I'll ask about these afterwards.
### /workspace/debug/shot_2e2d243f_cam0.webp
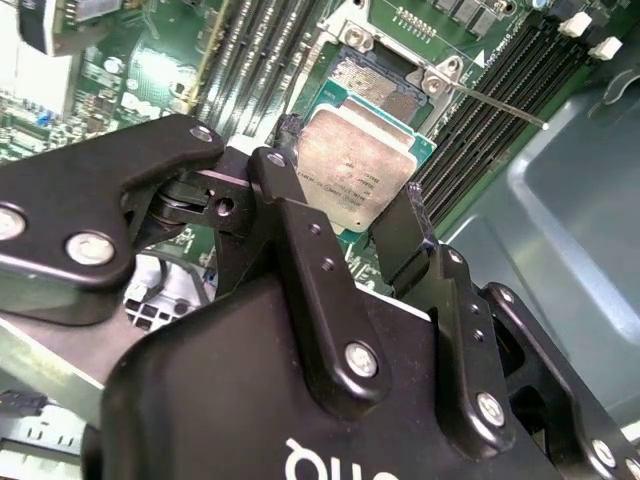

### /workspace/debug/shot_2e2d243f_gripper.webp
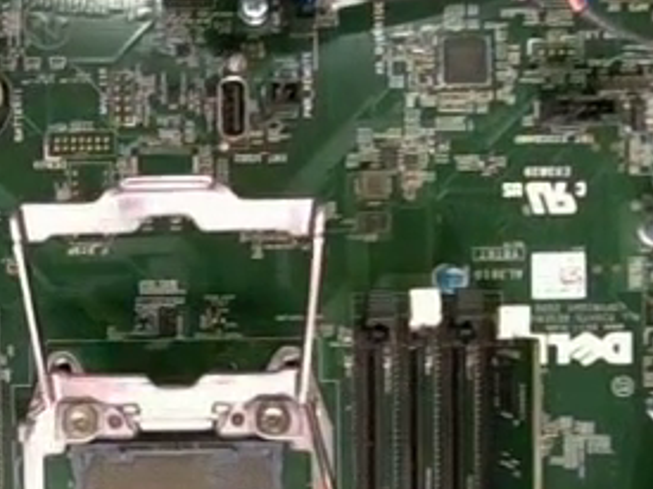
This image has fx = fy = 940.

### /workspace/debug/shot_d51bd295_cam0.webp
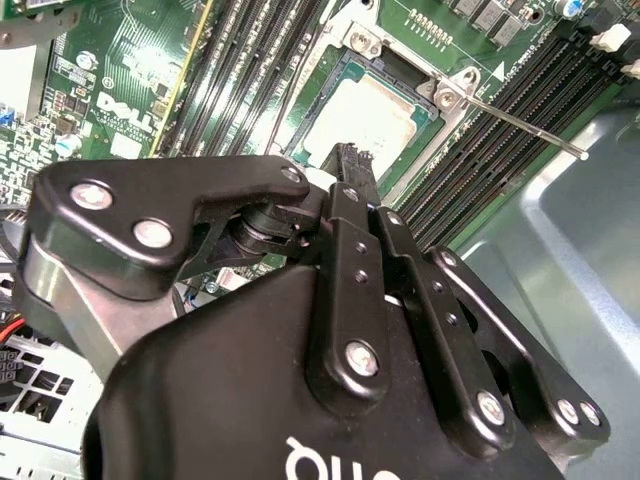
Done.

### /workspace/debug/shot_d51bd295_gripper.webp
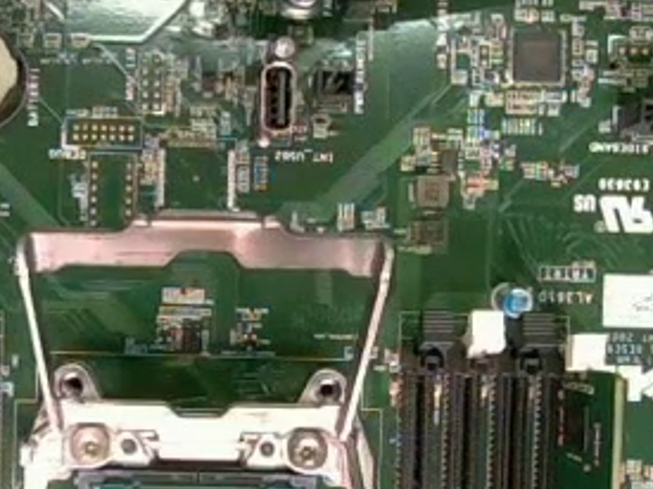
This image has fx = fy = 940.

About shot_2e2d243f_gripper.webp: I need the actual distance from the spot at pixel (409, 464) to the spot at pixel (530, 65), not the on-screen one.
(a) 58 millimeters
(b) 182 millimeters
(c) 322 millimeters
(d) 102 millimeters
d
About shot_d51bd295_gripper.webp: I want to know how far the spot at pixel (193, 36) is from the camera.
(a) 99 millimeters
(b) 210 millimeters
b
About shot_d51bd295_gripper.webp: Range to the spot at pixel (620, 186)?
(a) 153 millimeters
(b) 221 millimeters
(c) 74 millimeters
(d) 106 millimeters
b
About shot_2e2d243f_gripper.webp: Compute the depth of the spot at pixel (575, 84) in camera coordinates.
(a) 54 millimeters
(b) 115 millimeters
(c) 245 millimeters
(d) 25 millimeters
c
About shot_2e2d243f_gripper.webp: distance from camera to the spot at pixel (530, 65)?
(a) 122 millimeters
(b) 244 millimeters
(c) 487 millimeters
b
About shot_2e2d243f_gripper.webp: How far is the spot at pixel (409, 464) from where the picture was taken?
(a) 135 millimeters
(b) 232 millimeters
b
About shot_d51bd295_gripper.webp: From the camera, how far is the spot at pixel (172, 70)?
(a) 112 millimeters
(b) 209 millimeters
b
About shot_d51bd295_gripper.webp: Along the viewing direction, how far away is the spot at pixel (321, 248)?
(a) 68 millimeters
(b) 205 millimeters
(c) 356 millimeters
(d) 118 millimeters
b
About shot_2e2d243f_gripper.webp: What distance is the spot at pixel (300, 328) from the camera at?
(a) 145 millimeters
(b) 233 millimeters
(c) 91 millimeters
b
